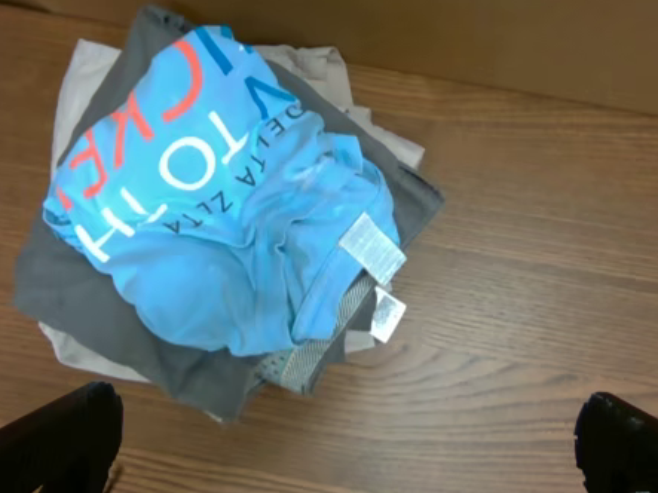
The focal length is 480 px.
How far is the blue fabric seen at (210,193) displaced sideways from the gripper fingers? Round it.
10 centimeters to the left
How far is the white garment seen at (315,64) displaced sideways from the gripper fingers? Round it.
3 centimeters to the left
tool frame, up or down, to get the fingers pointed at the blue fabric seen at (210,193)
down
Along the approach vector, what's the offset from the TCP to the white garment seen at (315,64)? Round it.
40 centimeters
